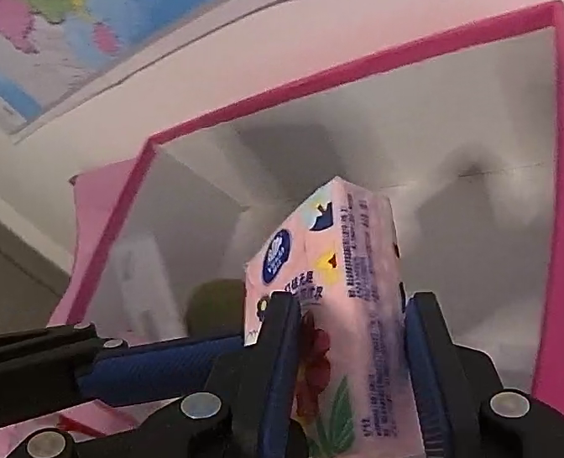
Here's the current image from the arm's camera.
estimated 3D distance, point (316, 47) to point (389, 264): 7.5 in
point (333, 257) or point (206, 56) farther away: Point (206, 56)
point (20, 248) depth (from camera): 57.8 in
